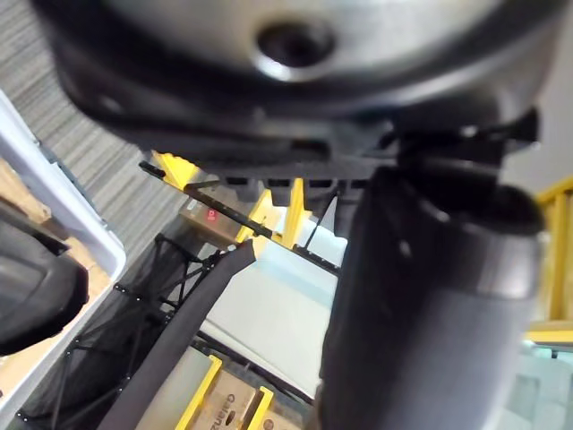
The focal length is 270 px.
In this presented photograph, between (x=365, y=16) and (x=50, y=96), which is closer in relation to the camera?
(x=365, y=16)

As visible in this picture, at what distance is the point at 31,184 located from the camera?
31.4 centimetres

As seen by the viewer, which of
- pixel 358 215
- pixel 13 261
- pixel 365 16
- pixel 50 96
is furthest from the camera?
pixel 50 96

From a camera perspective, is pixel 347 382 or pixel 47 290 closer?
pixel 347 382

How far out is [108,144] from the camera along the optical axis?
3.404 feet

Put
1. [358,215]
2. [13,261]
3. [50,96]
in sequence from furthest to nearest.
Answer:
1. [50,96]
2. [13,261]
3. [358,215]

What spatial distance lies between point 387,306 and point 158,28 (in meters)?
0.06

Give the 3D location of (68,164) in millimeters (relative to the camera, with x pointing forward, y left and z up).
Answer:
(920, 791, 226)

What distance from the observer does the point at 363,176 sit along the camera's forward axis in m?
0.07

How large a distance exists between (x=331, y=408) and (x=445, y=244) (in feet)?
0.17

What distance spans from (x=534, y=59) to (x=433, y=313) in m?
0.04

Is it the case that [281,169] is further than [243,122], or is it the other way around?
[281,169]

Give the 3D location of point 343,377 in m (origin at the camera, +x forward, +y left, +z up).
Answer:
(0.062, -0.010, -0.034)

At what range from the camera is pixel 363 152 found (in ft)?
0.18

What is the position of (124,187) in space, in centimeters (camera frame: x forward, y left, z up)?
(123.1, 79.9, 19.4)

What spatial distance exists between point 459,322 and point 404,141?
0.03 m

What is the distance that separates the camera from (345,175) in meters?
0.07

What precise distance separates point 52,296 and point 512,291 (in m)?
0.47

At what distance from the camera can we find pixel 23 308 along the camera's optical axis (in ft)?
1.02

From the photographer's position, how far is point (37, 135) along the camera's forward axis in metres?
0.79

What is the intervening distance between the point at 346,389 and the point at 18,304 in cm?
41.4

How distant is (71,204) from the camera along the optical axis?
37.1 cm

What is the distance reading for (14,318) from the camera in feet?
1.01
